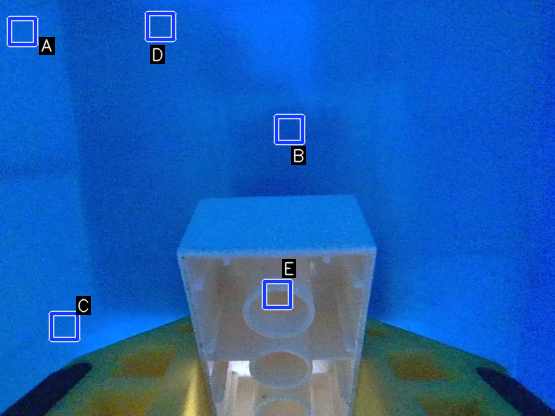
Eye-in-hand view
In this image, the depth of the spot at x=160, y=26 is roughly 8 cm.
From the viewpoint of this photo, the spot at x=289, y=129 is 9 cm away.
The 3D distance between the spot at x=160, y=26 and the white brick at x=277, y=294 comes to 7 cm.
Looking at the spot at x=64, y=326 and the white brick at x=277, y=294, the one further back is the spot at x=64, y=326.
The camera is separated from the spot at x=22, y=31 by 8 cm.
